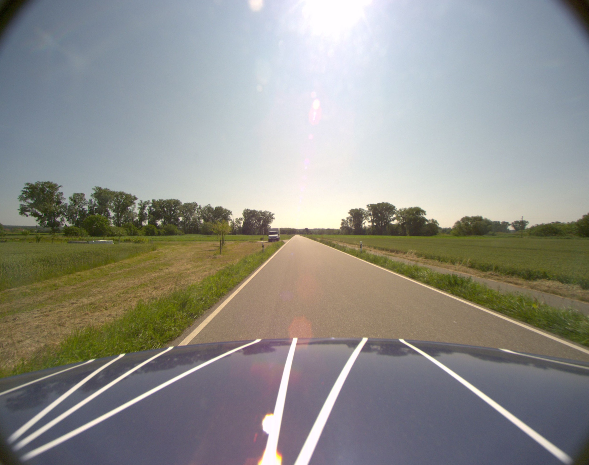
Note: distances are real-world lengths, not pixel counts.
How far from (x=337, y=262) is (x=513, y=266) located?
830 centimetres

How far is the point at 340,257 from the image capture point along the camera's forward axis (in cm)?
1436

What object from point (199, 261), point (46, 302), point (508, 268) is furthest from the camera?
point (199, 261)

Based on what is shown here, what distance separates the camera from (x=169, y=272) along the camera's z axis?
38.9ft

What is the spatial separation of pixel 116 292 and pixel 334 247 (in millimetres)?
18957

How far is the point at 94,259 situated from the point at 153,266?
3.42m

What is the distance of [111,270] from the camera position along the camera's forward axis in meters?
11.9

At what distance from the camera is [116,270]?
482 inches

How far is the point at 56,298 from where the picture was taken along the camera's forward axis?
7.21 metres

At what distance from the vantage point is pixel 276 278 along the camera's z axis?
7.67 metres

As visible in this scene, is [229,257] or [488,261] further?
[229,257]

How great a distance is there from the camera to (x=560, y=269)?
9138 mm

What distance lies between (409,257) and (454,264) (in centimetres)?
395

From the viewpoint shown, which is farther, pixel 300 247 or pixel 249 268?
pixel 300 247

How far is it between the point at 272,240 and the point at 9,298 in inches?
1322

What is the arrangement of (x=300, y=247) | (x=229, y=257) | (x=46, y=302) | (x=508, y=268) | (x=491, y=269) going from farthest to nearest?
(x=300, y=247) → (x=229, y=257) → (x=491, y=269) → (x=508, y=268) → (x=46, y=302)

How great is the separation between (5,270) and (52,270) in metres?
1.39

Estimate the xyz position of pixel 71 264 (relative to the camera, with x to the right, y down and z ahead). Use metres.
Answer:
(-12.04, 1.60, 11.13)

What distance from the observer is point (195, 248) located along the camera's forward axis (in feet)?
101

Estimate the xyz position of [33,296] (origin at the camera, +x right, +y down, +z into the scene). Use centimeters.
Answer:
(-933, 220, 737)

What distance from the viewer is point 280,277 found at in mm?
7857

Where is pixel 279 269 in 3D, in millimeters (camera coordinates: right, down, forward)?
(-723, 1587, 9381)

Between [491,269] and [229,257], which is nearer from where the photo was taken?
[491,269]
